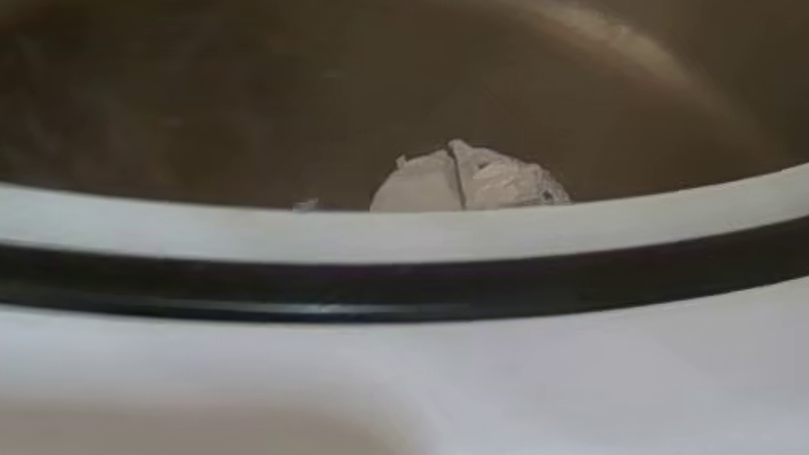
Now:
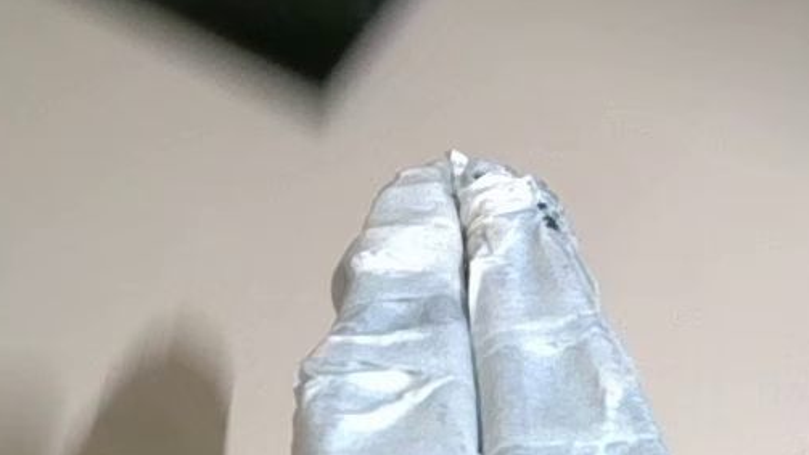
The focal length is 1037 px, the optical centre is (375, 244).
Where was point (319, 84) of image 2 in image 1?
out of view
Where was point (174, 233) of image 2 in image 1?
out of view
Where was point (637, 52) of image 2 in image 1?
out of view
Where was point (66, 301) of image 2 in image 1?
out of view
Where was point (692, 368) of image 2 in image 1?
out of view
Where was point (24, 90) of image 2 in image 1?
out of view
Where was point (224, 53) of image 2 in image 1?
out of view
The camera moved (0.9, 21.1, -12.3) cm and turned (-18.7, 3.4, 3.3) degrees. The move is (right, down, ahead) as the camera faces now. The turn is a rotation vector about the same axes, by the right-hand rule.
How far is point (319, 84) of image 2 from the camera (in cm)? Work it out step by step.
Same point in image 1: out of view, so can't triangulate
Depth by eye ≈ 29.5 cm
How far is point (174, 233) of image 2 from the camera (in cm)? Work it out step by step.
Same point in image 1: out of view, so can't triangulate
Depth by eye ≈ 27.3 cm
